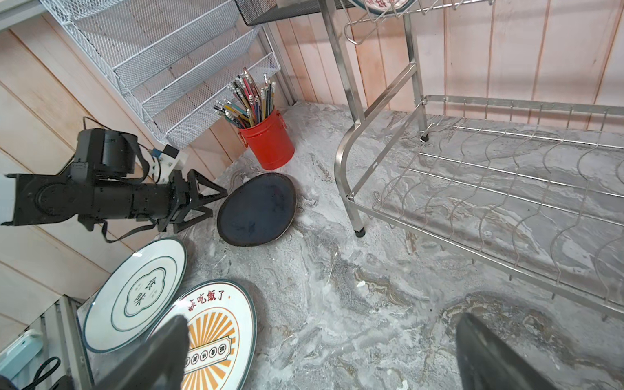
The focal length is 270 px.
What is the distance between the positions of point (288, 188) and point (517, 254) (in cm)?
38.1

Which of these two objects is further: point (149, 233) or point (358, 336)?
point (149, 233)

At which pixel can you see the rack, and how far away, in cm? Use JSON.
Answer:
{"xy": [520, 187], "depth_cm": 38.7}

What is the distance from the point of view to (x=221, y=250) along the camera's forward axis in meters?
0.540

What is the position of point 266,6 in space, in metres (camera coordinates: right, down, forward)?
(-0.104, -0.405, 0.604)

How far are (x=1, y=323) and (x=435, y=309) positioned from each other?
80.7cm

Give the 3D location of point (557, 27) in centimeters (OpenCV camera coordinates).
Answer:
(35.7, -22.7, 37.0)

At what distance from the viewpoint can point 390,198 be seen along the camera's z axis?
0.463 m

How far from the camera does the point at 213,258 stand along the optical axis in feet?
1.747

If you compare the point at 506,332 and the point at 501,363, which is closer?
the point at 501,363

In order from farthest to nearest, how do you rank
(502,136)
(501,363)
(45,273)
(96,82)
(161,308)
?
(45,273) → (96,82) → (161,308) → (502,136) → (501,363)

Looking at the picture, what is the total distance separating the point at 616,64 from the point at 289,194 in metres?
0.533

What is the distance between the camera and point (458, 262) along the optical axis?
35.5 cm

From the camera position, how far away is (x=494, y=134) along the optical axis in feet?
1.527

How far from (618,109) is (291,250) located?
51.7cm

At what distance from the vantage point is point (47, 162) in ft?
1.803

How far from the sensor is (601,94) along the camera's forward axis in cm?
38.6

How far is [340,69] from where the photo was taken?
0.318 meters
